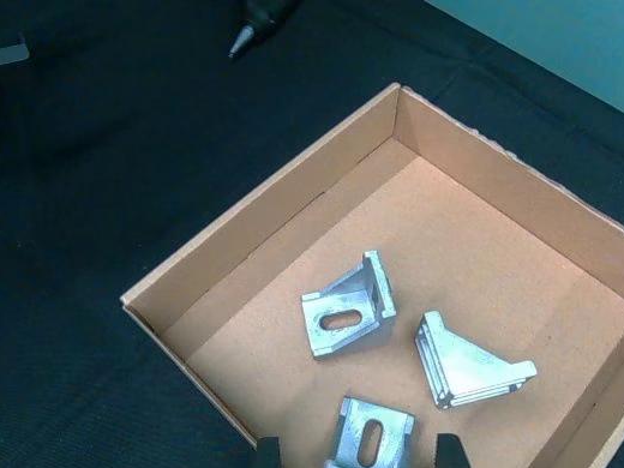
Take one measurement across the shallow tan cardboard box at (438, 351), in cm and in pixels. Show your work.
True size ≈ 20.0 cm
Opposite edges: (229, 210), (606, 465)
Size in the image = √((606 - 229)² + (465 - 210)²) = 455 px
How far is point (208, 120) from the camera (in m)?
0.319
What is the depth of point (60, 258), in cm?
27.2
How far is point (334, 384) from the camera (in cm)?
23.8
